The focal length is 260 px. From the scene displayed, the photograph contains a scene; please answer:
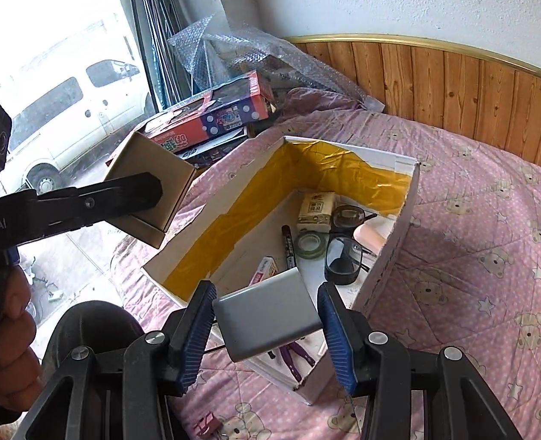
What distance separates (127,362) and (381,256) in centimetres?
21.0

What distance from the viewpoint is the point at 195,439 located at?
0.222 metres

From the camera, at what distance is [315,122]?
66.5 centimetres

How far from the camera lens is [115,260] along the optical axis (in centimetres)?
48.6

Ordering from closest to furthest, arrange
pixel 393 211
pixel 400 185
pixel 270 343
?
pixel 270 343 → pixel 400 185 → pixel 393 211

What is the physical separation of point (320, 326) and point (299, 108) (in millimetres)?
743

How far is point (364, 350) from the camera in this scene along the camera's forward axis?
74 mm

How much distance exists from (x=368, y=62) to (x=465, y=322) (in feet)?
2.192

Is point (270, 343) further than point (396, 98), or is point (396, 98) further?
point (396, 98)

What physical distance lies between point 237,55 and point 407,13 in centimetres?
55.8

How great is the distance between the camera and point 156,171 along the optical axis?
0.131 meters

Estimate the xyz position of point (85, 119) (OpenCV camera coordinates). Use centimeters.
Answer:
(-313.1, -169.9, 342.2)

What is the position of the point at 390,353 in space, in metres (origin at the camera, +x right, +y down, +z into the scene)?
(0.038, 0.042, 0.069)

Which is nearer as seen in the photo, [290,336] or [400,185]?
[290,336]

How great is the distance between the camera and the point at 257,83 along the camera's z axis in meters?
0.630

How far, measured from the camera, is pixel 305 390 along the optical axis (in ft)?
0.556

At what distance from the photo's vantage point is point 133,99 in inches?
151.92

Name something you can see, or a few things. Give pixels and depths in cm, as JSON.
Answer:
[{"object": "grey box", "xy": [268, 321], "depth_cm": 10.4}, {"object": "container", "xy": [391, 237], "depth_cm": 23.0}]
